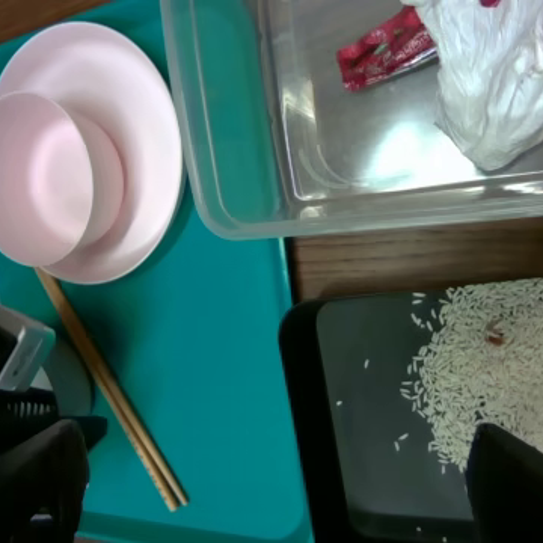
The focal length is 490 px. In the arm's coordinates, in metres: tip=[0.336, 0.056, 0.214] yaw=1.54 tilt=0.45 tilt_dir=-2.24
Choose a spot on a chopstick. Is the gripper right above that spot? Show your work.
Chopstick: at (150, 454)
Spot straight below the gripper: (409, 271)
Error right in the picture ~ -0.193 m
Error up in the picture ~ -0.161 m
Picture right, in the arm's axes = (cos(yaw), sin(yaw)) = (cos(1.54), sin(1.54)) = (0.031, 1.000)
Picture up, in the arm's axes = (-sin(yaw), cos(yaw)) = (-1.000, 0.031)
Move = error right * picture right + error up * picture up = -0.193 * (0.031, 1.000) + (-0.161) * (-1.000, 0.031) = (0.155, -0.198) m
Target = tip + move = (0.336, 0.056) + (0.155, -0.198) = (0.491, -0.142) m
Length of the move = sqrt(0.155**2 + (-0.198)**2) = 0.251 m
Lined up (within 0.02 m)? 0.251 >= 0.02, so no
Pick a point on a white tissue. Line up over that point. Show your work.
White tissue: at (512, 88)
Spot straight below the gripper: (409, 271)
Error right in the picture ~ 0.047 m
Error up in the picture ~ 0.093 m
Picture right, in the arm's axes = (cos(yaw), sin(yaw)) = (cos(1.54), sin(1.54)) = (0.031, 1.000)
Picture up, in the arm's axes = (-sin(yaw), cos(yaw)) = (-1.000, 0.031)
Move = error right * picture right + error up * picture up = 0.047 * (0.031, 1.000) + 0.093 * (-1.000, 0.031) = (-0.092, 0.050) m
Target = tip + move = (0.336, 0.056) + (-0.092, 0.050) = (0.244, 0.106) m
Length of the move = sqrt((-0.092)**2 + 0.050**2) = 0.105 m
Lined up before the move (within 0.02 m)? 0.105 >= 0.02, so no
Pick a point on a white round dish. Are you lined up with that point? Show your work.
White round dish: at (79, 65)
Spot straight below the gripper: (409, 271)
Error right in the picture ~ -0.246 m
Error up in the picture ~ 0.140 m
Picture right, in the arm's axes = (cos(yaw), sin(yaw)) = (cos(1.54), sin(1.54)) = (0.031, 1.000)
Picture up, in the arm's axes = (-sin(yaw), cos(yaw)) = (-1.000, 0.031)
Move = error right * picture right + error up * picture up = -0.246 * (0.031, 1.000) + 0.140 * (-1.000, 0.031) = (-0.148, -0.242) m
Target = tip + move = (0.336, 0.056) + (-0.148, -0.242) = (0.188, -0.186) m
Length of the move = sqrt((-0.148)**2 + (-0.242)**2) = 0.284 m
Lined up (within 0.02 m)? 0.284 >= 0.02, so no
